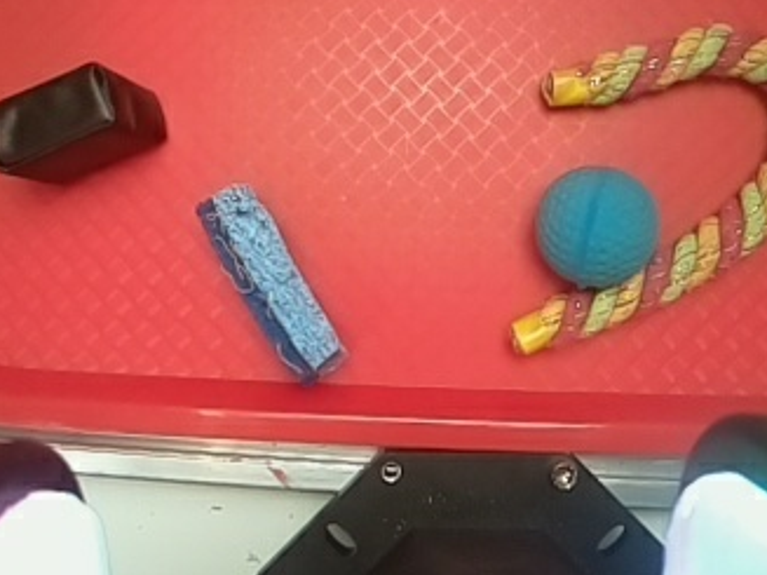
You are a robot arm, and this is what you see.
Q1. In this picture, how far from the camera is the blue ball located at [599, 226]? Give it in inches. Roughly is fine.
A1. 10in

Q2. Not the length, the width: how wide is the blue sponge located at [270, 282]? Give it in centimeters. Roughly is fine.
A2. 2cm

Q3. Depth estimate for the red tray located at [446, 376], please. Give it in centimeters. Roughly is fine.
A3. 29cm

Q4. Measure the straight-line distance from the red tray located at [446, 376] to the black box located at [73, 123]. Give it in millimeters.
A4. 159mm

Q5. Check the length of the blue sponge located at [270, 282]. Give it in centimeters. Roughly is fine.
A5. 7cm

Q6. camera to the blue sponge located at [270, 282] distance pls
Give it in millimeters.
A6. 264mm

